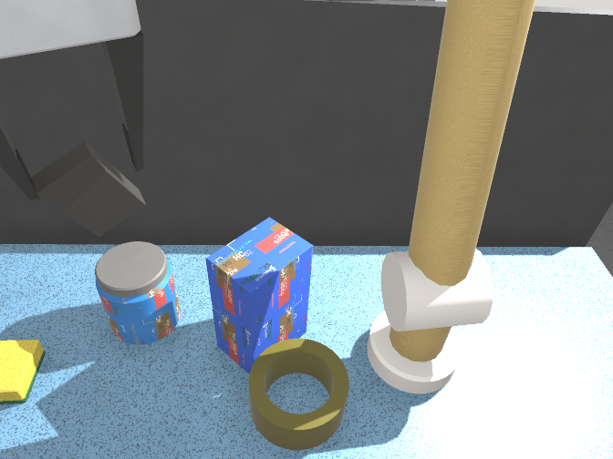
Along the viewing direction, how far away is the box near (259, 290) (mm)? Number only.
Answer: 472
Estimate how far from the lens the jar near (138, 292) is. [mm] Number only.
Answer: 532
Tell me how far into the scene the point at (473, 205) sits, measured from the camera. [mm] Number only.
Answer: 428
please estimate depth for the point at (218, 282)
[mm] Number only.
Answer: 500
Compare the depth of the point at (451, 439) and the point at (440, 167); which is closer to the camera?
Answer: point at (440, 167)
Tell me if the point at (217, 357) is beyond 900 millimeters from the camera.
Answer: no
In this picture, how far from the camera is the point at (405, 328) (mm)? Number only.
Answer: 487
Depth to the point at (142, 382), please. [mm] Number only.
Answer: 558
